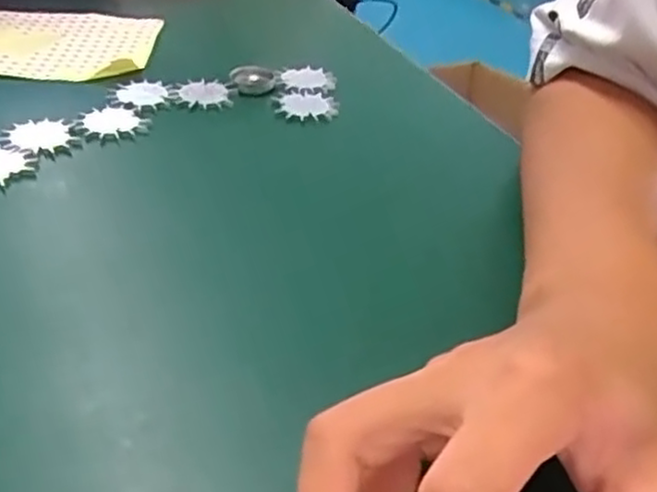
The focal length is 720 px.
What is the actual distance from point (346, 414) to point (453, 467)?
0.039 m

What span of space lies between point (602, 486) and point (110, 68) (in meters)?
0.419

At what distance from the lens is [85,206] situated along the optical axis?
43.1cm

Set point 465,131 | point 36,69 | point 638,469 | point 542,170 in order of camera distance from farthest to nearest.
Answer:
1. point 465,131
2. point 36,69
3. point 542,170
4. point 638,469

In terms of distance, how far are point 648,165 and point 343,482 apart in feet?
0.798

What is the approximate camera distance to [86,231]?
443mm

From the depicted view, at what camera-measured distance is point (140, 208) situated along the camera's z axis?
468 millimetres

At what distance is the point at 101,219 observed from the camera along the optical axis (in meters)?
0.447

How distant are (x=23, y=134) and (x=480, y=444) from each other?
0.346m

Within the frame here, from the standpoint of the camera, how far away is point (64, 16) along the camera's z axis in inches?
22.49

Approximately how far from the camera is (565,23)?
14.72 inches

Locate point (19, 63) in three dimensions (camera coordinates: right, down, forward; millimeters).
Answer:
(-215, -127, 504)

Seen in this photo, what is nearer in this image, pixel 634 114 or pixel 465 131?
pixel 634 114

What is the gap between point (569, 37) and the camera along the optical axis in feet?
1.257

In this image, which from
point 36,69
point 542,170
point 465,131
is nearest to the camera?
point 542,170

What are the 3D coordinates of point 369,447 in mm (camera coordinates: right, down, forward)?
(11, 57, 199)

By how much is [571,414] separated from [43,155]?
330 millimetres

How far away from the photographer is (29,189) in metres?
0.396

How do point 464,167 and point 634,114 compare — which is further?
point 464,167

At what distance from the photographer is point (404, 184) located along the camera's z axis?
91.1cm

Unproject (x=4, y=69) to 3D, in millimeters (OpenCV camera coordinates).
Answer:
(-222, -120, 497)

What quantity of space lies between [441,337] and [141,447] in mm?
724

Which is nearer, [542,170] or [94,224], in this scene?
[542,170]
